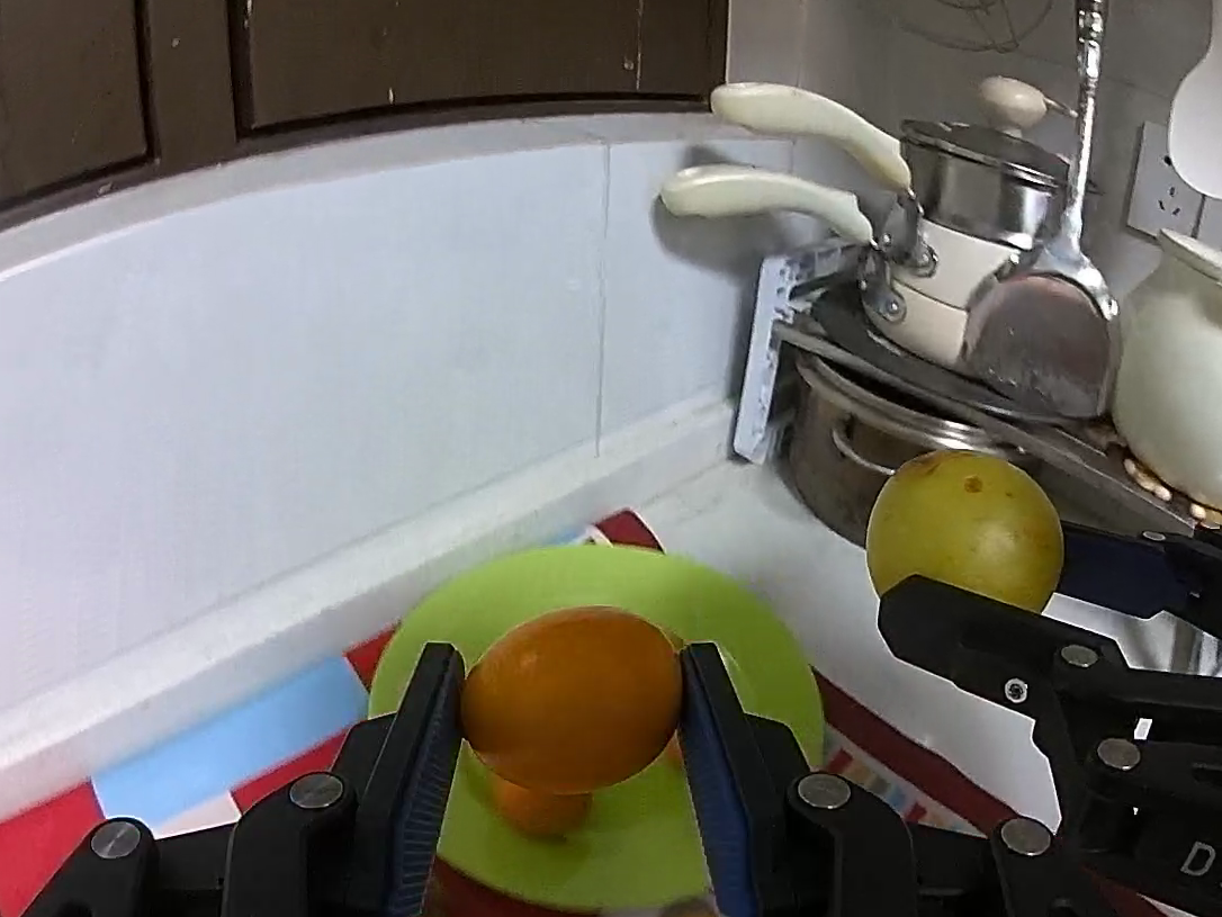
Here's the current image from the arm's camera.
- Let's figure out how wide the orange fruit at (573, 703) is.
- about 3.5 cm
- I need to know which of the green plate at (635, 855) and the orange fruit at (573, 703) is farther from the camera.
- the green plate
